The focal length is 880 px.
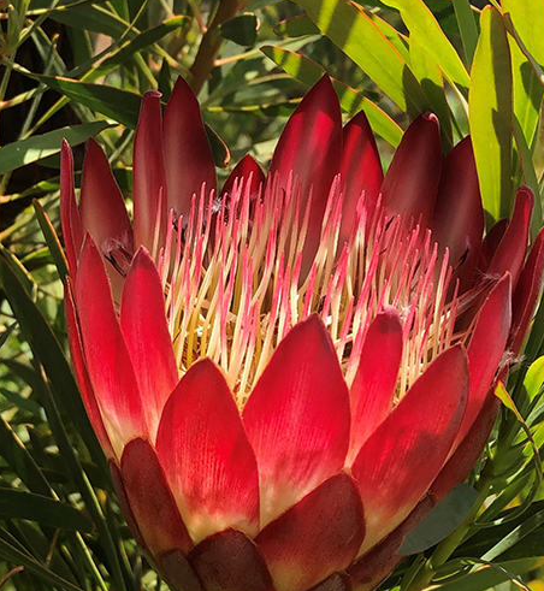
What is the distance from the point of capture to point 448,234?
14.9 inches

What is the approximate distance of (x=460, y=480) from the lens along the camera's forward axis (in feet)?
0.95

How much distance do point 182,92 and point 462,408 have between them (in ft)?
0.69

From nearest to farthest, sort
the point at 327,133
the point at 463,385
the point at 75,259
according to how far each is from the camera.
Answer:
the point at 463,385
the point at 75,259
the point at 327,133

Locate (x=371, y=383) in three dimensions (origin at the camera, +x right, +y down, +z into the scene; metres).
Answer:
(0.03, 0.03, 0.26)

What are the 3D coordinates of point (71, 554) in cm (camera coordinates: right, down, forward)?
(-10, 12, 41)

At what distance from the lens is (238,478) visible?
255 millimetres

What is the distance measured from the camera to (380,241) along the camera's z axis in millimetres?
380

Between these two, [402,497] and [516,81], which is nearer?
[402,497]

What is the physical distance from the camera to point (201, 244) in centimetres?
35

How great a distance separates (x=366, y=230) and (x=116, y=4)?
0.72ft

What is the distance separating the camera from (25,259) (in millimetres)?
537

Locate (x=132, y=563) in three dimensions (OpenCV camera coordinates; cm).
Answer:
(-8, 16, 52)

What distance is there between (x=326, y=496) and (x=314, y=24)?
206 mm

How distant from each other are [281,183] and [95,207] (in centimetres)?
8

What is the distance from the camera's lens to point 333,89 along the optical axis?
1.33 ft

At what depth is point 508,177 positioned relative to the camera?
33 cm

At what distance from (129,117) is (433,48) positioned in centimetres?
14

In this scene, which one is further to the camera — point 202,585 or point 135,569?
point 135,569

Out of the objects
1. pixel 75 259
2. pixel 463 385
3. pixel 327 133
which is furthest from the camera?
pixel 327 133

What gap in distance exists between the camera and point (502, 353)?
11.0 inches

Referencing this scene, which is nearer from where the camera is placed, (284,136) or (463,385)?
(463,385)

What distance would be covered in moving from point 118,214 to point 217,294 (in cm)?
7
